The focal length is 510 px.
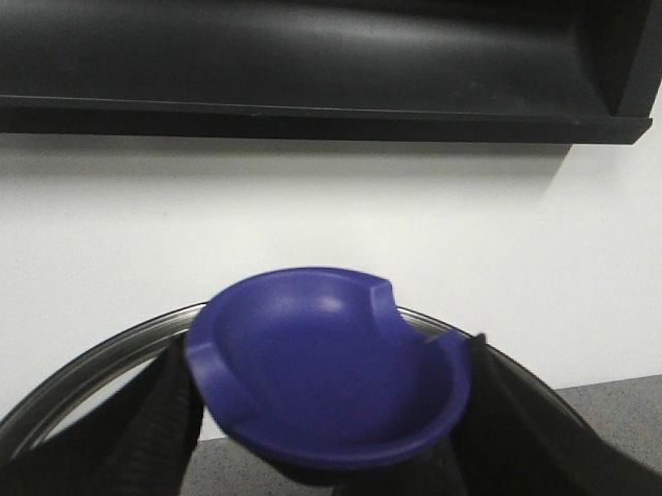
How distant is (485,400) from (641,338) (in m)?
0.61

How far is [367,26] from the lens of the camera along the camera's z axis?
0.36 metres

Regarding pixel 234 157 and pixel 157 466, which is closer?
pixel 157 466

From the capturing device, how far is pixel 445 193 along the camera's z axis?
467 millimetres

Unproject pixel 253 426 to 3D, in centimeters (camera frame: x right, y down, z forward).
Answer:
(-1.4, 3.3, 9.8)

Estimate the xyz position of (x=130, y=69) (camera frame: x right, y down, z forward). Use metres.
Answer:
(-0.124, -0.111, 0.317)

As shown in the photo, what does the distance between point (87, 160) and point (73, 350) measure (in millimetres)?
160

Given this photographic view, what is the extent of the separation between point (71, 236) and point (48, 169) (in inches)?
2.06

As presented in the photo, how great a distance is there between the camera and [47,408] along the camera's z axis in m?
0.15

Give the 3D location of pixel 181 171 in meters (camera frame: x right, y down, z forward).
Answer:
(-0.114, -0.059, 0.393)

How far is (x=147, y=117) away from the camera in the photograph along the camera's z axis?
0.31 meters

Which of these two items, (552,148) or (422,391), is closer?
(422,391)

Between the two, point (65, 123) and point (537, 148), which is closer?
point (65, 123)

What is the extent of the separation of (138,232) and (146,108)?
0.12 metres

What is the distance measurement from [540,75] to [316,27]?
7.08 inches

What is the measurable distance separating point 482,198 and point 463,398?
0.40 meters

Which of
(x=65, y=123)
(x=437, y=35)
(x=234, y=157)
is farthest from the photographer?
(x=234, y=157)

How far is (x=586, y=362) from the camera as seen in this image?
59.6cm

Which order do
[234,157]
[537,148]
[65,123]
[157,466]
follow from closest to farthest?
1. [157,466]
2. [65,123]
3. [234,157]
4. [537,148]

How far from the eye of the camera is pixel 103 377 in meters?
0.17

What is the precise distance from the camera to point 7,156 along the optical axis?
35.7 centimetres

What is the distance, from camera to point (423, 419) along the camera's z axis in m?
0.10

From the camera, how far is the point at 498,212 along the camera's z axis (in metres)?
0.49
